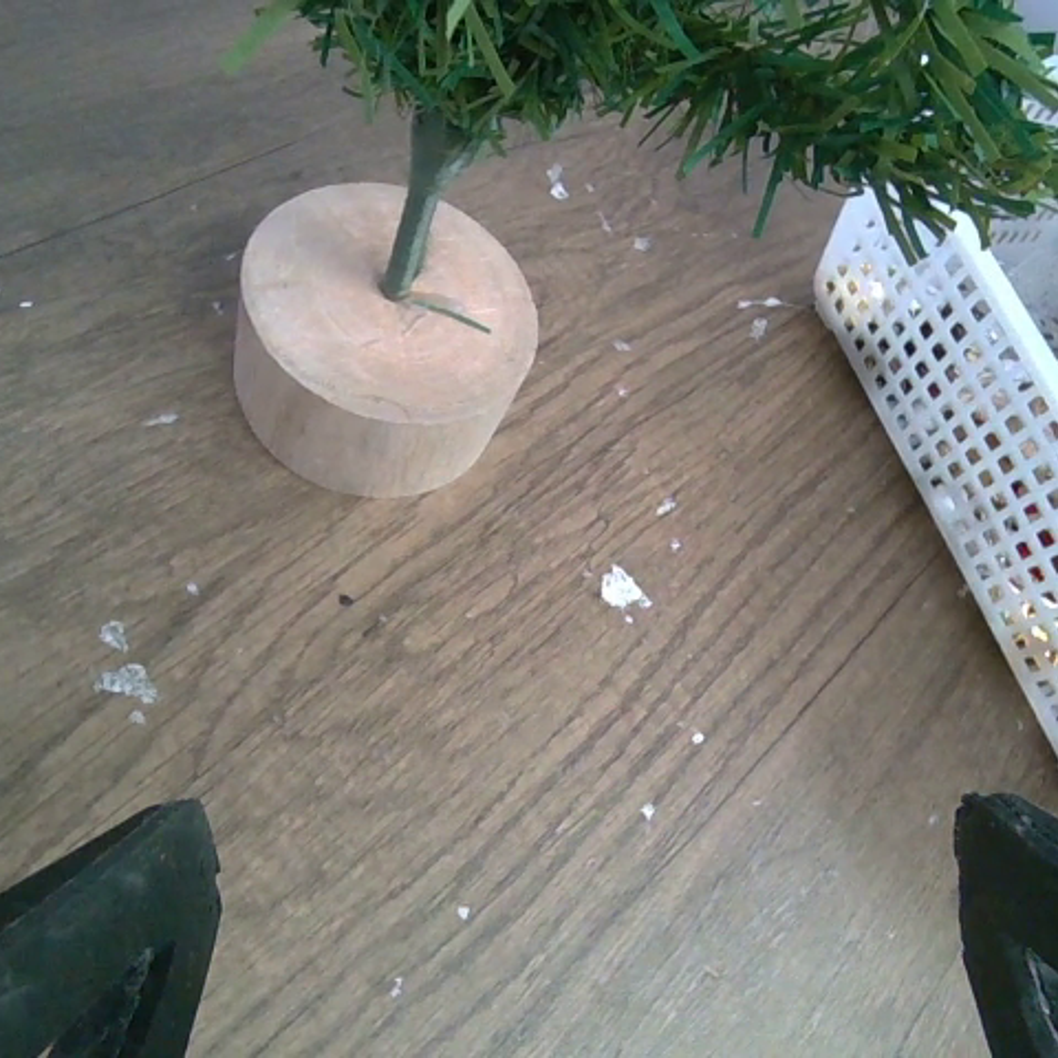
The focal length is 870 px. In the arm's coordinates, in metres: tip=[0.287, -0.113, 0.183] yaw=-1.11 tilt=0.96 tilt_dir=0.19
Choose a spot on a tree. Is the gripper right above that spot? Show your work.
Tree: pixel (492, 49)
Spot straight below the gripper: (363, 928)
Offset right in the image ≈ -0.016 m (measured in the arm's xy plane; from this camera angle, the point appears right of the landing spot)
Offset up in the image ≈ 0.133 m
Image right, in the arm's axes = (cos(yaw), sin(yaw)) = (cos(-1.11), sin(-1.11)) = (0.445, -0.896)
Image up, in the arm's axes = (-sin(yaw), cos(yaw)) = (0.896, 0.445)
Move = offset right * image right + offset up * image up = -0.016 * (0.445, -0.896) + 0.133 * (0.896, 0.445) = (0.112, 0.074) m
Goal = tip + move = (0.287, -0.113) + (0.112, 0.074) = (0.399, -0.039) m
Distance to move = sqrt(0.112^2 + 0.074^2) = 0.134 m
Lined up (within 0.02 m)? 0.134 >= 0.02, so no
